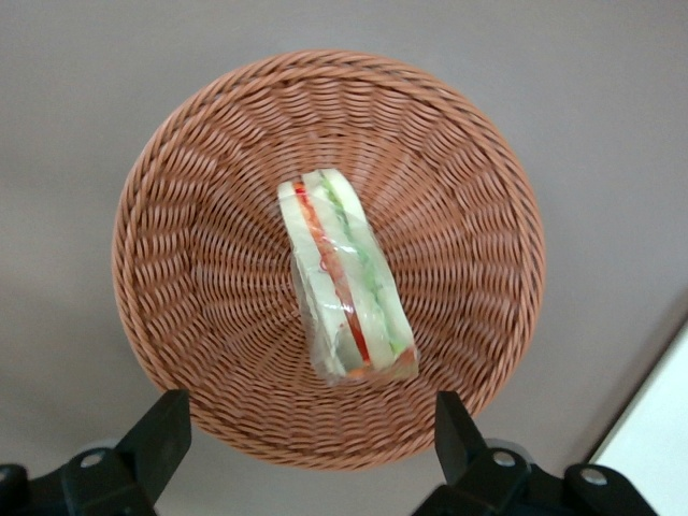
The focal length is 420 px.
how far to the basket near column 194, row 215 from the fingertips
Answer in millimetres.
Approx. 204 millimetres.

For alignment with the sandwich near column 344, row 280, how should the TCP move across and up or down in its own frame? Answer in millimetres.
Right 11 millimetres, up 31 millimetres.

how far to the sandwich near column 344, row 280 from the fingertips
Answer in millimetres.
Approx. 85 millimetres.

